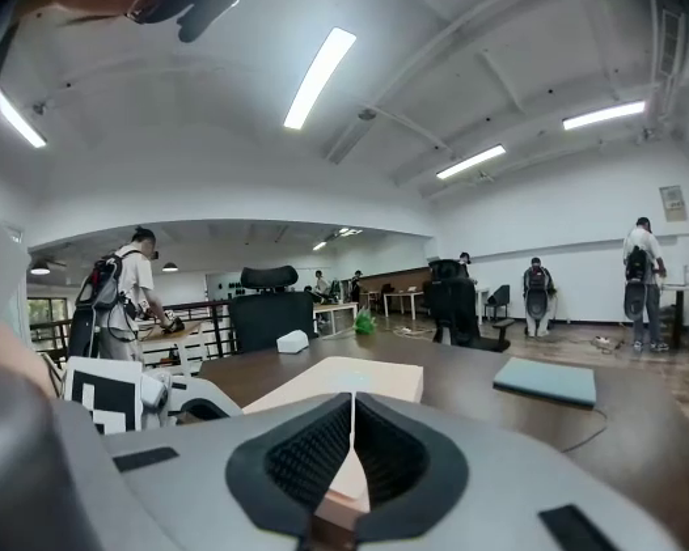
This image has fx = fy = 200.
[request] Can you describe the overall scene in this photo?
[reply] A gripper reaches over a dark table in a large white-walled room, with a pale box-like object between its dark jaws. Several people stand around the room, some wearing backpacks, and there are desks and office chairs. Long light fixtures hang from the ceiling.
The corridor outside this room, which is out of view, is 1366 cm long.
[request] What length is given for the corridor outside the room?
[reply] 1366 cm
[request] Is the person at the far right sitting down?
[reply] No, the person at the far right is standing.
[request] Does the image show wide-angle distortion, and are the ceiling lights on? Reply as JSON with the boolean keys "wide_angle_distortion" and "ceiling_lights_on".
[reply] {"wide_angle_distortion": true, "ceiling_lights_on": true}
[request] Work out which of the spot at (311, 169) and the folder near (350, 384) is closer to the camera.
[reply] folder near (350, 384)
